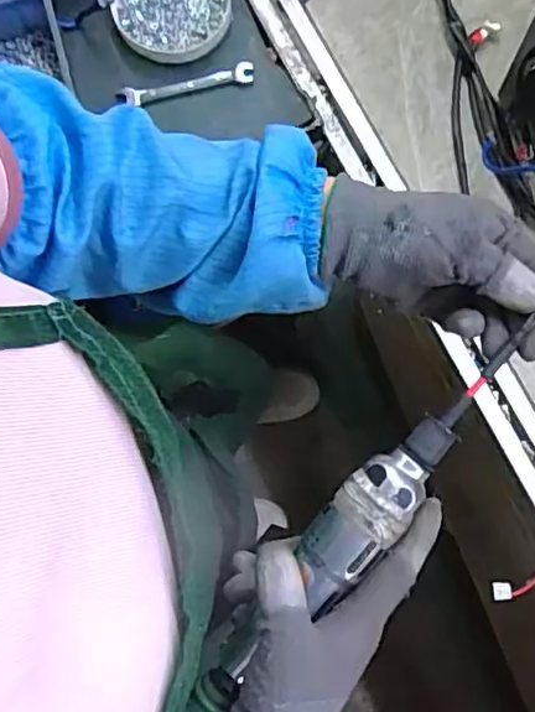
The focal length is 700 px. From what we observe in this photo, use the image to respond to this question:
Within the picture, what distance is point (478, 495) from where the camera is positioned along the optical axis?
1126 mm

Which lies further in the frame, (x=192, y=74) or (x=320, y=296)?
(x=192, y=74)

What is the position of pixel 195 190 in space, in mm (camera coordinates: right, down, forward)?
(-39, -91, 390)

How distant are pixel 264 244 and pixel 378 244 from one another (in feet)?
0.223

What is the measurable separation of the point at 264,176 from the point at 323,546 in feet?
0.665

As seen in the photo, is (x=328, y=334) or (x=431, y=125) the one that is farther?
(x=328, y=334)

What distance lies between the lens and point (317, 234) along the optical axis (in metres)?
0.406

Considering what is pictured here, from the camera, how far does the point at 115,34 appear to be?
629 millimetres

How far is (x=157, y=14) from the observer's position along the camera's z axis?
630 mm

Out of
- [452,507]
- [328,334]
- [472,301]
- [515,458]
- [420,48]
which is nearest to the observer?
[472,301]

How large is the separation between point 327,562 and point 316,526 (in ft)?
0.067

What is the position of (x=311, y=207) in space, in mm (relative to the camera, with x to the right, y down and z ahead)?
(25, -84, 400)

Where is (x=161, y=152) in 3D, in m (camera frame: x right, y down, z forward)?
(-0.058, -0.113, 0.396)

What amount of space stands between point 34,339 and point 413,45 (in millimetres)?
511

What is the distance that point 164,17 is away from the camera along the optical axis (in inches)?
24.80

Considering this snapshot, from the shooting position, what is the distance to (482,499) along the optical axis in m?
1.124

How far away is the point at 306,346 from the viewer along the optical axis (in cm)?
139.4

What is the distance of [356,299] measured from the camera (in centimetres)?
129.2

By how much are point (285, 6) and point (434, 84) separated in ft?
0.515

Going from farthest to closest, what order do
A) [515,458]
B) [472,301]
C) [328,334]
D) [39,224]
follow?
[328,334], [515,458], [472,301], [39,224]

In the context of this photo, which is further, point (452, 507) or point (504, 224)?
point (452, 507)

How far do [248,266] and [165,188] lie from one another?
63 millimetres

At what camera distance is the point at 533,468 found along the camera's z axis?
1.891ft
